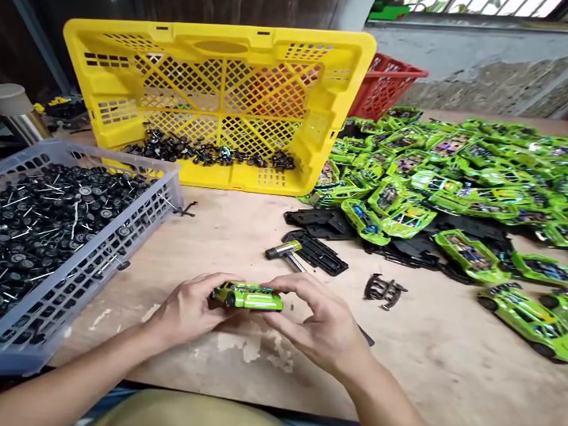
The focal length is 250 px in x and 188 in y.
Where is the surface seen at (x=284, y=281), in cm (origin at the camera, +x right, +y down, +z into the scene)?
(-0.1, 9.4, 26.4)

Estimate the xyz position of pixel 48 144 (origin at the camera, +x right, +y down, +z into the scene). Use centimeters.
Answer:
(-44.5, -17.7, 38.0)

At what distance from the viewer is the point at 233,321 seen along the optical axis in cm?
35.0

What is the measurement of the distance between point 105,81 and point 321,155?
0.448 meters

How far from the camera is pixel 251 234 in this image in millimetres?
473

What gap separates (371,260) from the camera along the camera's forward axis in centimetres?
49.5

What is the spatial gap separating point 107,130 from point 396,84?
831 mm

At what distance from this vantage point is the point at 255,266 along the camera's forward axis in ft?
1.404

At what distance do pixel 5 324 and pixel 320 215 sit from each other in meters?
0.500

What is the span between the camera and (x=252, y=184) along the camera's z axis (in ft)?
1.874

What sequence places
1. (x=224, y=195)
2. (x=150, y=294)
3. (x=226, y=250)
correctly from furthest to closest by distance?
(x=224, y=195) > (x=226, y=250) > (x=150, y=294)

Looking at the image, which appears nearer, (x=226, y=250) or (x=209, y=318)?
(x=209, y=318)

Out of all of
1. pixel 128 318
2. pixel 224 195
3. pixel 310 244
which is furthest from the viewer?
pixel 224 195

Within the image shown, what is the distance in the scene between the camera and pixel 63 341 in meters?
0.265

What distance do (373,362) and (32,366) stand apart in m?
0.379

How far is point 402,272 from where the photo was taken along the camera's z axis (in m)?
0.488

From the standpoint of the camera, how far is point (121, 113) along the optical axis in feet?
1.586

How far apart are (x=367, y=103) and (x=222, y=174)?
58.5cm

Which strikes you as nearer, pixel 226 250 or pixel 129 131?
pixel 226 250

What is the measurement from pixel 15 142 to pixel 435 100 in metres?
2.455

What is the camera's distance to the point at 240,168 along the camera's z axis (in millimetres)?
608

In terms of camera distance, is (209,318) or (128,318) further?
(128,318)

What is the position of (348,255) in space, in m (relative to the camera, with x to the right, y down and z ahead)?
(0.110, 0.102, 0.491)
